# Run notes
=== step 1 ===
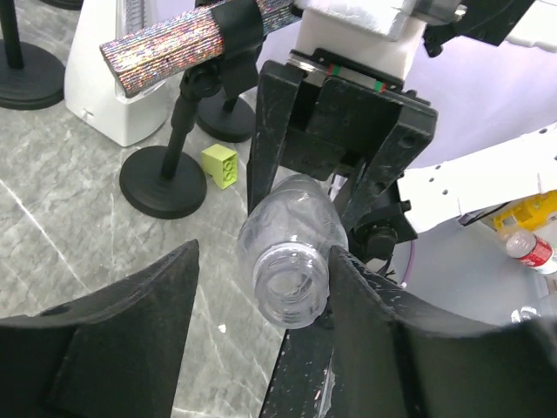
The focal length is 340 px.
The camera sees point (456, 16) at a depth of 12.5 centimeters.
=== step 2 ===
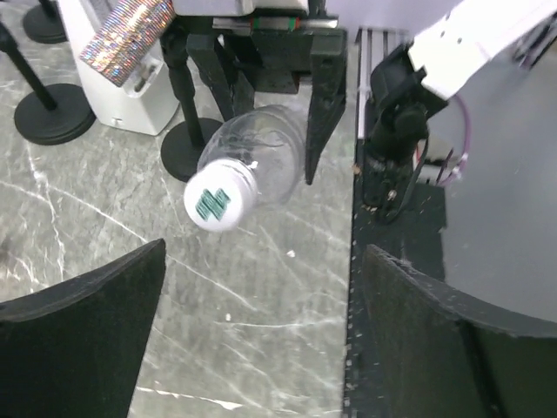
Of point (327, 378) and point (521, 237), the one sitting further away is point (521, 237).
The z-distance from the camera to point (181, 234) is 43.0 centimeters.
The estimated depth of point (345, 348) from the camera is 37.3 centimeters.
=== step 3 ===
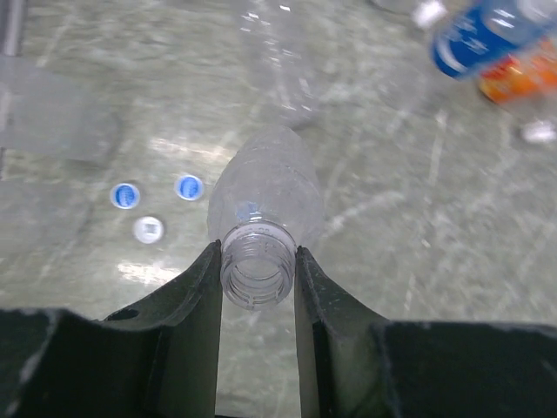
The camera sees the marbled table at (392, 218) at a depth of 43.0 centimeters.
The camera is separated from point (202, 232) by 40.5 centimeters.
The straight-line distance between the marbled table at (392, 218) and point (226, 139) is 22.7 centimeters.
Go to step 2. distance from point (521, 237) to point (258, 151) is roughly 42.3 centimeters
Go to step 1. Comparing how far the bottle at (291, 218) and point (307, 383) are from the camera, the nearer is the bottle at (291, 218).
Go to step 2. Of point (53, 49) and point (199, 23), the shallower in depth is point (199, 23).
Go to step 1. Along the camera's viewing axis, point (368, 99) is 17.2 centimeters out.
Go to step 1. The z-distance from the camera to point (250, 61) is 31.9 centimeters.
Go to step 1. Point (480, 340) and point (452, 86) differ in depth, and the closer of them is point (480, 340).
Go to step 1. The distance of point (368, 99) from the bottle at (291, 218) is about 7.3 centimeters.
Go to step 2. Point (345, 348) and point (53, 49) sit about 67.3 centimeters from each other.
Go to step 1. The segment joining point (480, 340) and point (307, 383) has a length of 39.1 centimeters.
